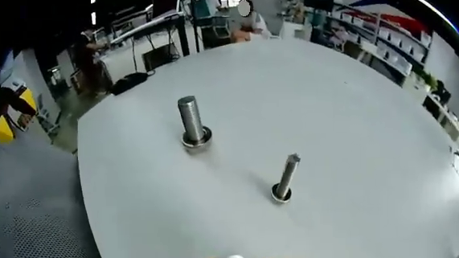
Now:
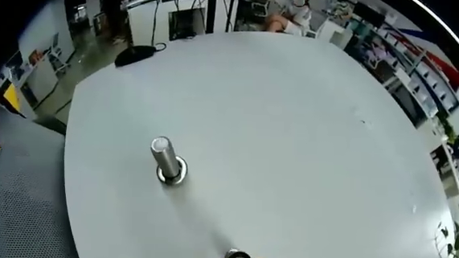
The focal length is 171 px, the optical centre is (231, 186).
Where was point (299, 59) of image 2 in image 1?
[272, 55]
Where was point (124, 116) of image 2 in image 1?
[134, 122]
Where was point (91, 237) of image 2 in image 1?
[113, 229]
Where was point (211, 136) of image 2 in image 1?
[221, 115]
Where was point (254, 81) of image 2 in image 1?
[242, 76]
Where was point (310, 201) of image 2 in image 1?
[327, 141]
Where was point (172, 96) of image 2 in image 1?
[176, 99]
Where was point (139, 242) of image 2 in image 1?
[171, 214]
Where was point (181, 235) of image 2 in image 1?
[217, 193]
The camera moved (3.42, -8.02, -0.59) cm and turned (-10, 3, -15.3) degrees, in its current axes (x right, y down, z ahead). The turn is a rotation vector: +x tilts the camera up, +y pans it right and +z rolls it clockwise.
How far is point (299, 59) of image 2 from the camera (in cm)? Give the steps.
Same point in image 1: (272, 55)
Lens distortion: too large to triangulate
Depth by eye ≈ 36.2 cm
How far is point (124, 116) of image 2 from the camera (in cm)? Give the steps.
Same point in image 1: (134, 122)
Lens distortion: too large to triangulate
Depth by eye ≈ 22.1 cm
